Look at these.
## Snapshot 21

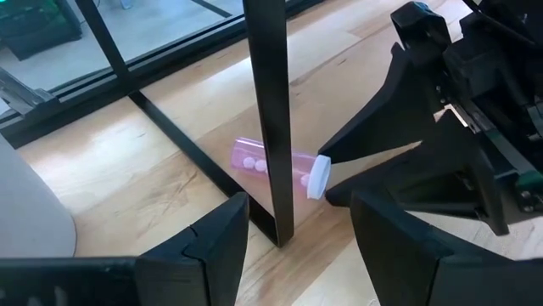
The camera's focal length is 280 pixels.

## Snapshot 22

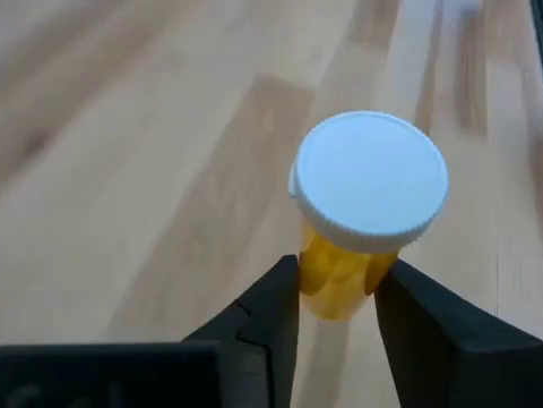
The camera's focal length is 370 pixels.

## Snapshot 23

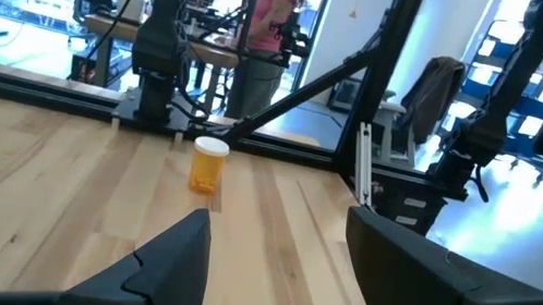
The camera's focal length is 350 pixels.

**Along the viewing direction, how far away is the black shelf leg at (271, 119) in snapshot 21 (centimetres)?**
7.1 cm or so.

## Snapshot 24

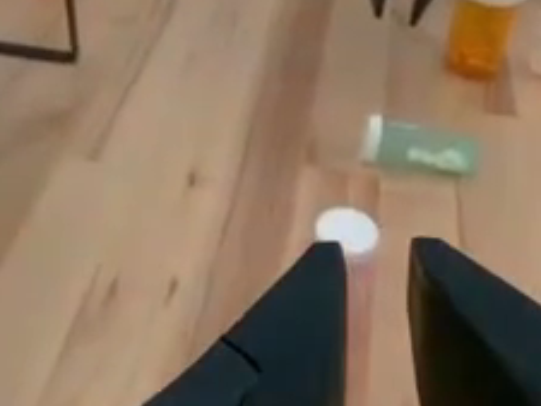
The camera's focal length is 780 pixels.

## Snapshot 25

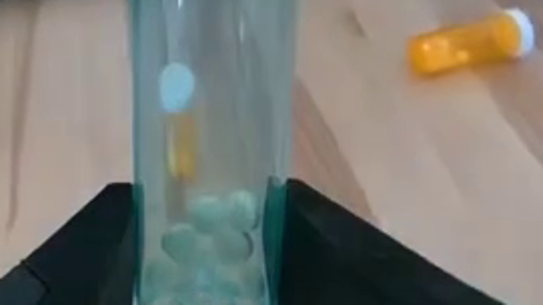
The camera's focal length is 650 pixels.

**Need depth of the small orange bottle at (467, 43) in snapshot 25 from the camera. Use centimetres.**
I'd estimate 38.8 cm.

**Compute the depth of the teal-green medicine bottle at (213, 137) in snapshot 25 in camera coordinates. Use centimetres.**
9.2 cm from the camera.

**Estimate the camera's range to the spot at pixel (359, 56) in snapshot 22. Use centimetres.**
It's about 30.1 cm away.

